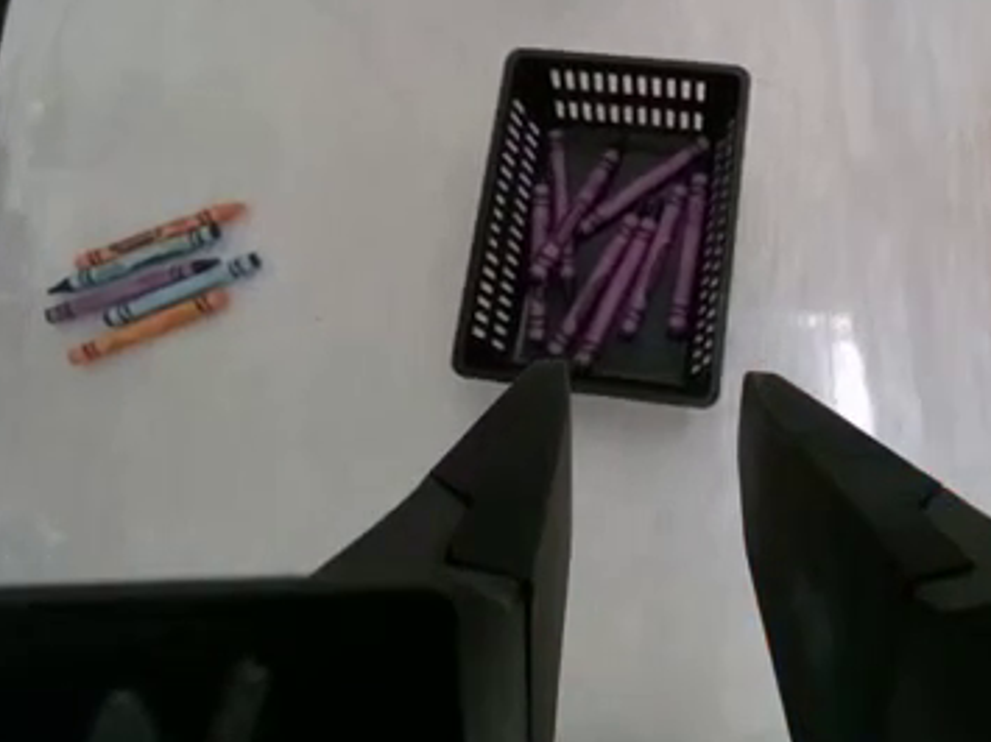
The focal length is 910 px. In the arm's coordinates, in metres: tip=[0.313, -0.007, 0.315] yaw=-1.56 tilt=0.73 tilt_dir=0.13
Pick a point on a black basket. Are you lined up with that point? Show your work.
Black basket: at (635, 101)
Going straight down, the gripper lands at: (666, 544)
Gap right in the picture ≈ -0.009 m
Gap up in the picture ≈ 0.199 m
Picture right, in the arm's axes = (cos(yaw), sin(yaw)) = (cos(-1.56), sin(-1.56)) = (0.011, -1.000)
Picture up, in the arm's axes = (-sin(yaw), cos(yaw)) = (1.000, 0.011)
Move = gap right × picture right + gap up × picture up = -0.009 × (0.011, -1.000) + 0.199 × (1.000, 0.011) = (0.199, 0.011) m
New position = tip + move = (0.313, -0.007) + (0.199, 0.011) = (0.512, 0.004) m
Length of the move = √(0.199² + 0.011²) = 0.199 m
Lined up (within 0.02 m)? 0.199 ≥ 0.02, so no
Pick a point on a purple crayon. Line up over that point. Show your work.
Purple crayon: at (696, 182)
Going straight down, the gripper lands at: (666, 544)
Gap right in the picture ≈ 0.020 m
Gap up in the picture ≈ 0.166 m
Picture right, in the arm's axes = (cos(yaw), sin(yaw)) = (cos(-1.56), sin(-1.56)) = (0.011, -1.000)
Picture up, in the arm's axes = (-sin(yaw), cos(yaw)) = (1.000, 0.011)
Move = gap right × picture right + gap up × picture up = 0.020 × (0.011, -1.000) + 0.166 × (1.000, 0.011) = (0.166, -0.018) m
New position = tip + move = (0.313, -0.007) + (0.166, -0.018) = (0.479, -0.025) m
Length of the move = √(0.166² + (-0.018)²) = 0.167 m
Lined up before the move (within 0.02 m)? 0.167 ≥ 0.02, so no
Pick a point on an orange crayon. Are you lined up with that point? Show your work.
Orange crayon: at (202, 308)
Going straight down, the gripper lands at: (666, 544)
Gap right in the picture ≈ -0.228 m
Gap up in the picture ≈ 0.111 m
Picture right, in the arm's axes = (cos(yaw), sin(yaw)) = (cos(-1.56), sin(-1.56)) = (0.011, -1.000)
Picture up, in the arm's axes = (-sin(yaw), cos(yaw)) = (1.000, 0.011)
Move = gap right × picture right + gap up × picture up = -0.228 × (0.011, -1.000) + 0.111 × (1.000, 0.011) = (0.108, 0.229) m
New position = tip + move = (0.313, -0.007) + (0.108, 0.229) = (0.421, 0.222) m
Length of the move = √(0.108² + 0.229²) = 0.253 m
Lined up (within 0.02 m)? 0.253 ≥ 0.02, so no
